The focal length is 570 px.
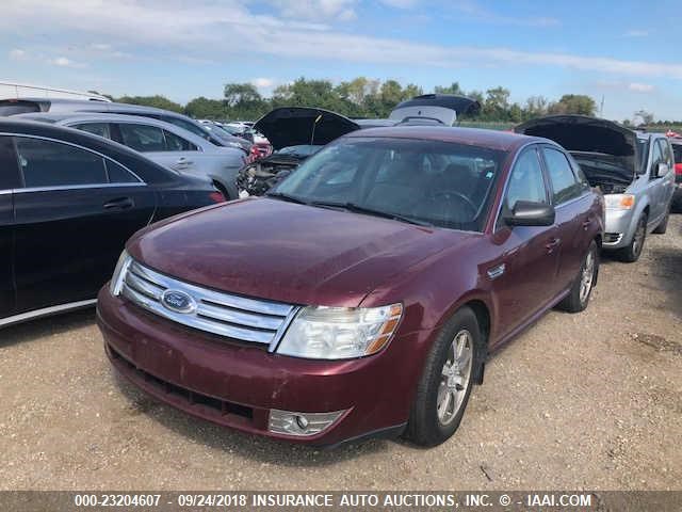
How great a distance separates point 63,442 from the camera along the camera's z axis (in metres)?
2.93

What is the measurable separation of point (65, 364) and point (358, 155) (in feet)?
7.94

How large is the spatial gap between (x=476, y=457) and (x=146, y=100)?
65.6 meters

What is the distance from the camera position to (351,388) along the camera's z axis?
246cm

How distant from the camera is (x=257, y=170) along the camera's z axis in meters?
7.15

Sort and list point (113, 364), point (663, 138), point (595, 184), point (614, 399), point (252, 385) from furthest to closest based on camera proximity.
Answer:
point (663, 138)
point (595, 184)
point (614, 399)
point (113, 364)
point (252, 385)

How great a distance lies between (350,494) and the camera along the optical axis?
2.67 m

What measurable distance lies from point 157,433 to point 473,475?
1.65 meters

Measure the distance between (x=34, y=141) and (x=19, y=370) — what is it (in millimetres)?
1586

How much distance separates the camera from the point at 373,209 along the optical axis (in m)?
3.58

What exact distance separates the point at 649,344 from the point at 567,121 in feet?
13.0

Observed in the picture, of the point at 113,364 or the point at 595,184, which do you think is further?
the point at 595,184

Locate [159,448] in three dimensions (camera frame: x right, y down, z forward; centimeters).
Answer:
(-92, 97, 291)

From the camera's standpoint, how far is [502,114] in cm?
4628

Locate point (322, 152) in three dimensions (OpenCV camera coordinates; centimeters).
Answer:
(-14, -80, 441)

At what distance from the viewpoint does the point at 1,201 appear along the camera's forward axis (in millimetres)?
3727

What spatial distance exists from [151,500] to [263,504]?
497 mm

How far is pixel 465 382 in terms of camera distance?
10.5 ft

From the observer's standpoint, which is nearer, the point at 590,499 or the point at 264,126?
the point at 590,499

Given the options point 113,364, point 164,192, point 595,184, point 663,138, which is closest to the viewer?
point 113,364

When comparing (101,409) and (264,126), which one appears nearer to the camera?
(101,409)

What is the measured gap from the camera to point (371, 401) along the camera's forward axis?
2.54m

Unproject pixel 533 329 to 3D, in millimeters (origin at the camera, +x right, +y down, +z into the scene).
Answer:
(1670, 634, 4988)
